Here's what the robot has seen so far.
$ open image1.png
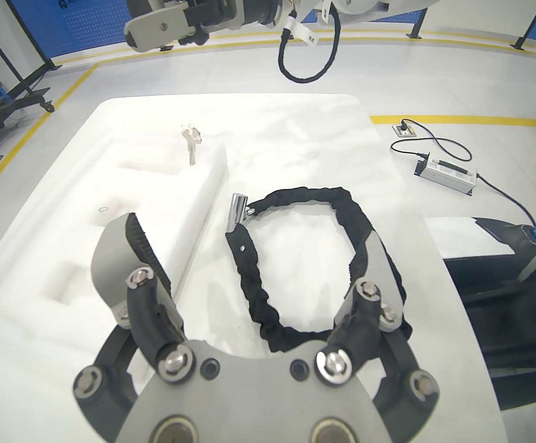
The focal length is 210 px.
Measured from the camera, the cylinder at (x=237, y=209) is twenty-six centimetres away.
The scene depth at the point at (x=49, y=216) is twenty-four centimetres.
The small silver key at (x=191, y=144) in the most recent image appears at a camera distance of twenty-eight centimetres.
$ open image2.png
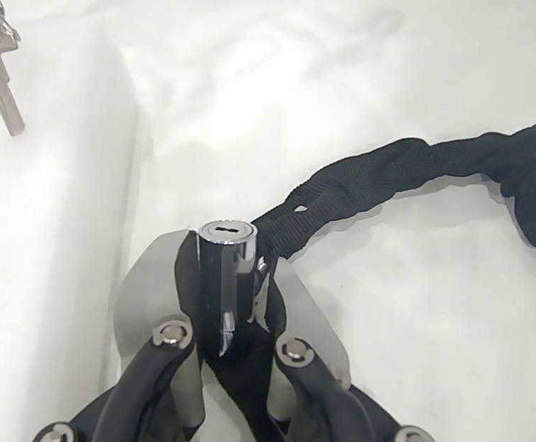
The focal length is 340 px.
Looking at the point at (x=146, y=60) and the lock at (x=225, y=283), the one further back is the point at (x=146, y=60).
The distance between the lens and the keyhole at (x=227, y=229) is eleven centimetres.
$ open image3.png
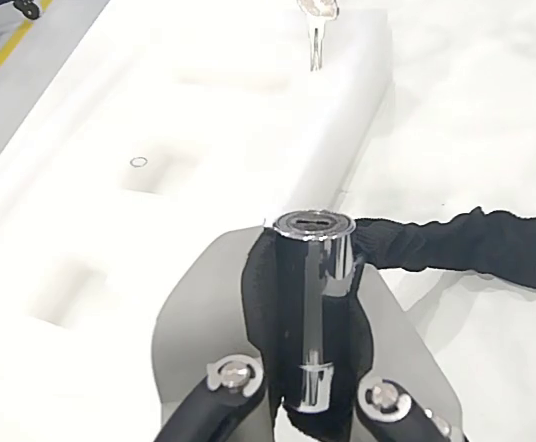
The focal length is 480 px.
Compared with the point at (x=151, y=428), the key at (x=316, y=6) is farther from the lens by eleven centimetres.
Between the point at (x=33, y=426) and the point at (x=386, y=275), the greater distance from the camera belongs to the point at (x=386, y=275).
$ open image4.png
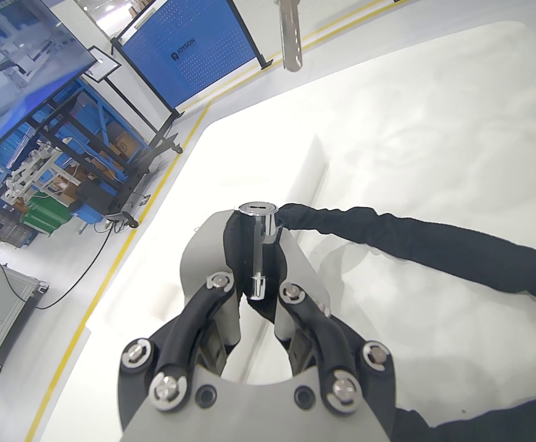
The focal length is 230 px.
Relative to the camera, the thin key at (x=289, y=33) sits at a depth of nine centimetres.
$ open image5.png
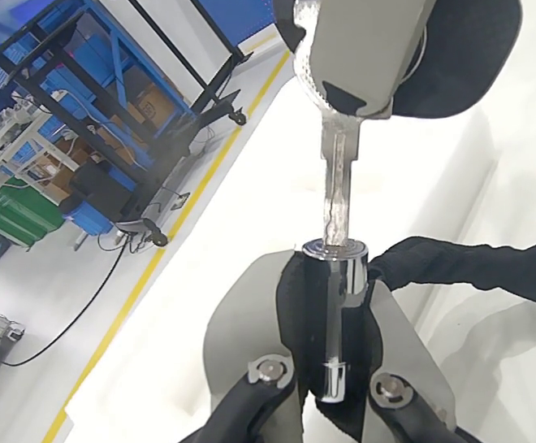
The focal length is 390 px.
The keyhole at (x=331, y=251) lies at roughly eleven centimetres from the camera.
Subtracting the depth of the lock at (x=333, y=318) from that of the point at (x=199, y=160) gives two hundred sixty-three centimetres.
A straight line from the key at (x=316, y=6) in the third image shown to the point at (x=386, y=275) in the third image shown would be seventeen centimetres long.
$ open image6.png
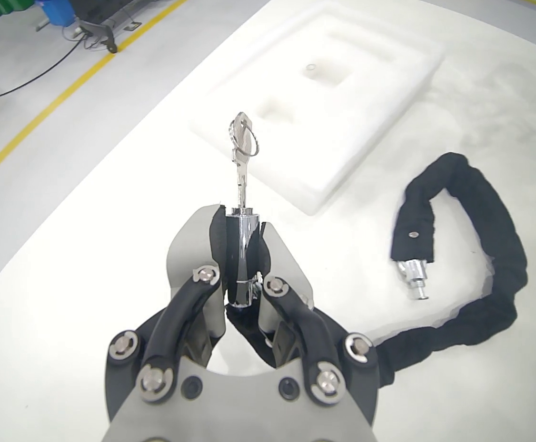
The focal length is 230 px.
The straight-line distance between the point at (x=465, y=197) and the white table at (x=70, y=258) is forty-three centimetres.
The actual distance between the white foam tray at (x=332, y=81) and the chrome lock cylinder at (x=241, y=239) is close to twenty-eight centimetres.
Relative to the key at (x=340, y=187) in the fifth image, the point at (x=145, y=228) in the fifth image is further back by two hundred four centimetres.
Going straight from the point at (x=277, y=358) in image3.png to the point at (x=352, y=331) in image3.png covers two centimetres.
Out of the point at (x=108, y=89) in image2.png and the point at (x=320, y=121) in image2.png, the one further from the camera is the point at (x=320, y=121) in image2.png.
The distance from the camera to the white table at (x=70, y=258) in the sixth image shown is twenty-two centimetres.
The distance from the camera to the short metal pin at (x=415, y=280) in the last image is twenty-one centimetres.
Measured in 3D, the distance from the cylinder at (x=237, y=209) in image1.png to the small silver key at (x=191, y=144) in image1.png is twelve centimetres.
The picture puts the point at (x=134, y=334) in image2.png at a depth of eight centimetres.
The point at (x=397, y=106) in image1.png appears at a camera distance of one hundred fifty-two centimetres.
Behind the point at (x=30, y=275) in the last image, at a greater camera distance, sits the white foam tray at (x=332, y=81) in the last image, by nine centimetres.
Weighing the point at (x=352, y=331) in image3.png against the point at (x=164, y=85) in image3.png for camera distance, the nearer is the point at (x=352, y=331) in image3.png.
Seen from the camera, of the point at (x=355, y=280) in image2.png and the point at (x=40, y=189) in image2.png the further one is the point at (x=355, y=280) in image2.png.
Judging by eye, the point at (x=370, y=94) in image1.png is one hundred sixty-one centimetres from the camera.
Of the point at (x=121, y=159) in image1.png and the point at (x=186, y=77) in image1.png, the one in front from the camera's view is the point at (x=121, y=159) in image1.png.
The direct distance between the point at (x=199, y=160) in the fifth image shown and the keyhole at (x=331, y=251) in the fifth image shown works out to two hundred sixty-nine centimetres.
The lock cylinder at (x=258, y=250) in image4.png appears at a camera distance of eleven centimetres.
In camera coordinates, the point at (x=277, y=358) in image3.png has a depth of eleven centimetres.
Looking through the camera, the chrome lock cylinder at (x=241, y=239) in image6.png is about eleven centimetres away.
